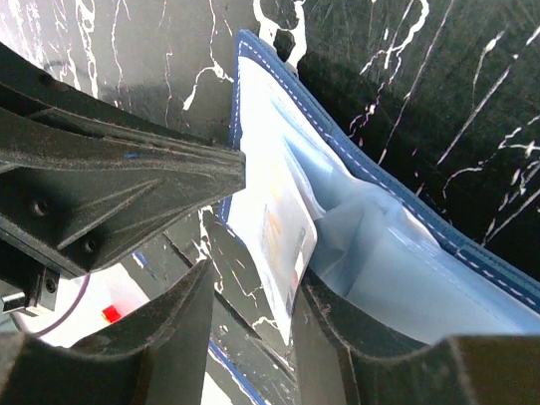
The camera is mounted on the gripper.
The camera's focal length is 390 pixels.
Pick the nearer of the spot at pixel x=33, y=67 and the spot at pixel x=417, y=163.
The spot at pixel x=417, y=163.
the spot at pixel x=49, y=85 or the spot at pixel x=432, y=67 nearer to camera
The spot at pixel x=432, y=67.
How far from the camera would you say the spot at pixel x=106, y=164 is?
About 13.1 cm.
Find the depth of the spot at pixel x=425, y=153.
About 11.2 cm.
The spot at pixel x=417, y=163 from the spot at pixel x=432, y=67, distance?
About 2.7 cm.
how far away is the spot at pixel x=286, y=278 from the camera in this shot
About 14.4 cm.
